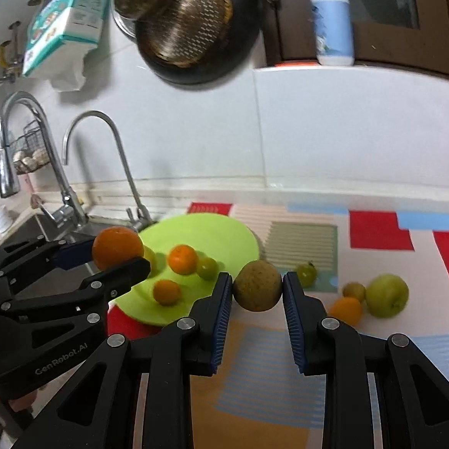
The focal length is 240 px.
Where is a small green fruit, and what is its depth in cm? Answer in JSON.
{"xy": [306, 273], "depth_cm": 26.6}
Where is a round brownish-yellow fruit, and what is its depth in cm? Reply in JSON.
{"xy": [258, 286], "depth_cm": 11.3}
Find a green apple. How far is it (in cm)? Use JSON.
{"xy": [386, 295], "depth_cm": 20.0}
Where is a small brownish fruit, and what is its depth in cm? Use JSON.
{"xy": [354, 290], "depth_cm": 23.4}
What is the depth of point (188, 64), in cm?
29.3
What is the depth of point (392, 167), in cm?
34.0
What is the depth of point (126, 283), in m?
0.128
